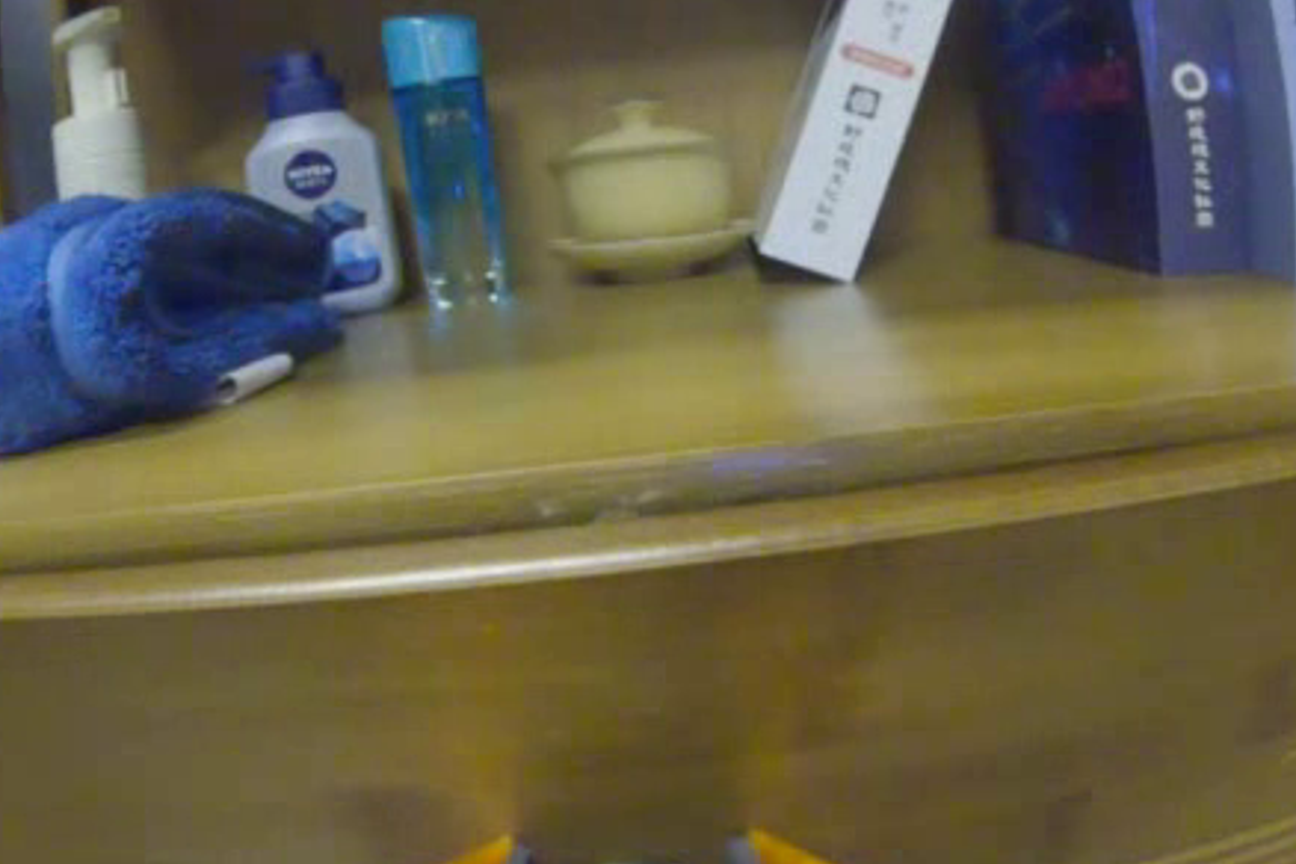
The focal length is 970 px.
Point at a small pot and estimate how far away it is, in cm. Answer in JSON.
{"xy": [637, 176], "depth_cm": 35.8}
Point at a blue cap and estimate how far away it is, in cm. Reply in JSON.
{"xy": [427, 42], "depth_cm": 35.3}
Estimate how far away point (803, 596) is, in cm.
12.5
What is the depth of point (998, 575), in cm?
12.5
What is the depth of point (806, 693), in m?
0.13
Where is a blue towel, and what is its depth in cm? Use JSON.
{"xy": [60, 332], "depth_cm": 18.8}
